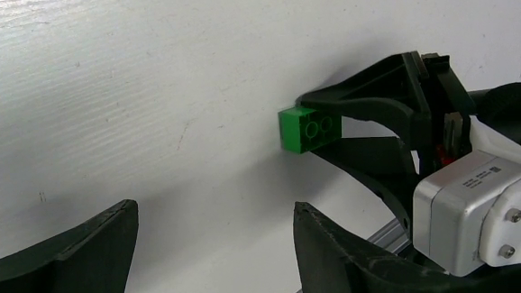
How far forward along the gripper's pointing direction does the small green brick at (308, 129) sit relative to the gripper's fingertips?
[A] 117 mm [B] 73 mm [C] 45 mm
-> [A] 117 mm
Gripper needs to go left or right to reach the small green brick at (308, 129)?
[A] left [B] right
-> [B] right
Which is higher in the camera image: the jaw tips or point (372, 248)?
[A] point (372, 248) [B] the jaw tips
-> [B] the jaw tips
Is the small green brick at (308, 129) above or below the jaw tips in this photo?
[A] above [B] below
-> [A] above
